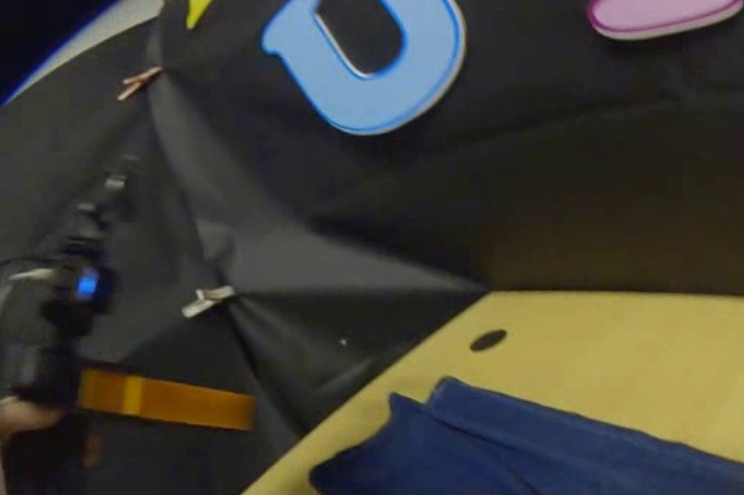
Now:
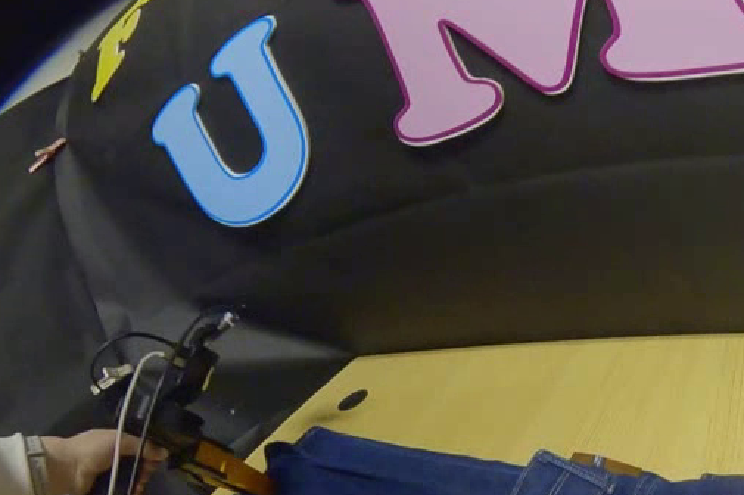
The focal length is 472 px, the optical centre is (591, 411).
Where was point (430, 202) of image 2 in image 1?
[629, 108]
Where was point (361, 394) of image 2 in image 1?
[498, 334]
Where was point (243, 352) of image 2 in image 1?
[359, 278]
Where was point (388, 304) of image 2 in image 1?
[548, 233]
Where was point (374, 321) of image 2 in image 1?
[521, 252]
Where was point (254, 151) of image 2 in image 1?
[390, 47]
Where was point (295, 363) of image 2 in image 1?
[418, 293]
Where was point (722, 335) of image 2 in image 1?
out of view
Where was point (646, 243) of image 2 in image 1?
out of view
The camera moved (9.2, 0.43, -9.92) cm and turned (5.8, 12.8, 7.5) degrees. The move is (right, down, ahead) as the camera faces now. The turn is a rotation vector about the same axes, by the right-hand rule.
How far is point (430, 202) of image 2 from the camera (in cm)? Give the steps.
In image 1: (629, 108)
Lens distortion: too large to triangulate
Depth by eye ≈ 43.3 cm
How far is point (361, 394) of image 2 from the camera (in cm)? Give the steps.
In image 1: (498, 334)
Lens distortion: too large to triangulate
Depth by eye ≈ 67.3 cm
